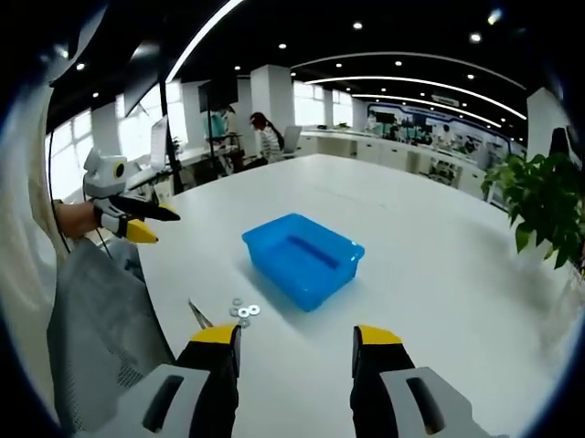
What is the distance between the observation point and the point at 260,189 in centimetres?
66.4

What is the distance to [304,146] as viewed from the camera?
3.078 metres

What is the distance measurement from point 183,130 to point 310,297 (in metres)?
4.499

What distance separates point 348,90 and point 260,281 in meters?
7.121

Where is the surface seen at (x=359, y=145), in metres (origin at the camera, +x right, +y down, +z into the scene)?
(0.939, -1.294, 2.469)

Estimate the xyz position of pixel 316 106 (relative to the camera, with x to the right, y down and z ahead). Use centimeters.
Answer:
(67.7, -396.4, 496.2)

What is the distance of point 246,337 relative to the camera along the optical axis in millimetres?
215

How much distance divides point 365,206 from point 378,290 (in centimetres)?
31.0

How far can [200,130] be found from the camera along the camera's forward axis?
137.96 inches

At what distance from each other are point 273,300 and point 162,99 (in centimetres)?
101.4

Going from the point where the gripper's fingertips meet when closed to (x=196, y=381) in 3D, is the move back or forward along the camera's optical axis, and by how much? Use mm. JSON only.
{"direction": "back", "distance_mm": 80}

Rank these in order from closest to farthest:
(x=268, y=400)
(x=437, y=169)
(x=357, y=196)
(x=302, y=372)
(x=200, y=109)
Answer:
1. (x=268, y=400)
2. (x=302, y=372)
3. (x=357, y=196)
4. (x=200, y=109)
5. (x=437, y=169)

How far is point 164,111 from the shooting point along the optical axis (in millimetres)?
622

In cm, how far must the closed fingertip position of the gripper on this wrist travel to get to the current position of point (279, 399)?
11.4

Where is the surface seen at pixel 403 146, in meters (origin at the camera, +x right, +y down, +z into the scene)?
(1.505, -1.226, 2.161)

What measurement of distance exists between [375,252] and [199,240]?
376 mm

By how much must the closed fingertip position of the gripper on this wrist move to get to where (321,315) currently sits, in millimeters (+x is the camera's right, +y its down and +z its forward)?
(32, 46, 116)

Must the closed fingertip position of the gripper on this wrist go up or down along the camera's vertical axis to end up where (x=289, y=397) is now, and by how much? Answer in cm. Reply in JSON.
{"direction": "down", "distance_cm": 10.9}

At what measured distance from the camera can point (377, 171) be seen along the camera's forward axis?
879 mm

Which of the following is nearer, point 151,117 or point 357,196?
point 357,196

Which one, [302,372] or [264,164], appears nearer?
[302,372]

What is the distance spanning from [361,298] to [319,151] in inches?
123.66

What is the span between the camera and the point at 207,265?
12.99 inches

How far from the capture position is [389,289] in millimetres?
269

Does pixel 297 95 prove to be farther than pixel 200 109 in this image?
Yes

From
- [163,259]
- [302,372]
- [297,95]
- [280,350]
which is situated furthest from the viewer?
[297,95]

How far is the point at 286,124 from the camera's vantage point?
12.214ft
